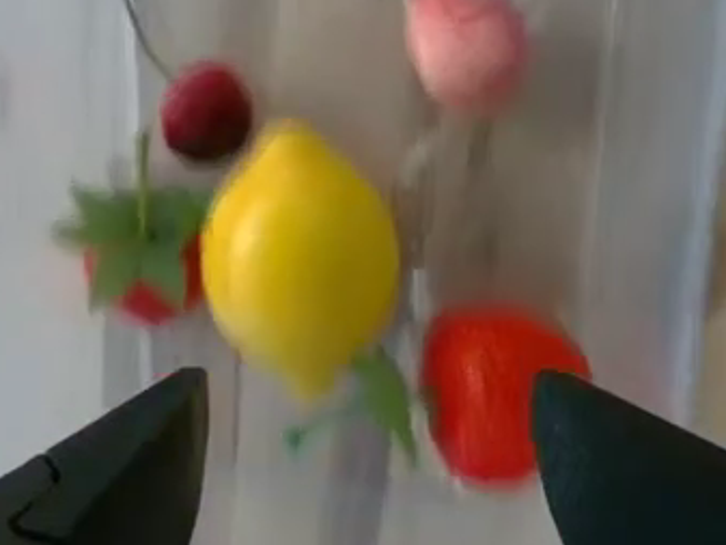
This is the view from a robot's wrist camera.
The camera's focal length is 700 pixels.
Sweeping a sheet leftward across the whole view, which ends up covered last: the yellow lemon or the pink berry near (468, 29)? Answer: The yellow lemon.
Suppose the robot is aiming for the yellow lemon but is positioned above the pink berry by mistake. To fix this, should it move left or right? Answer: Left.
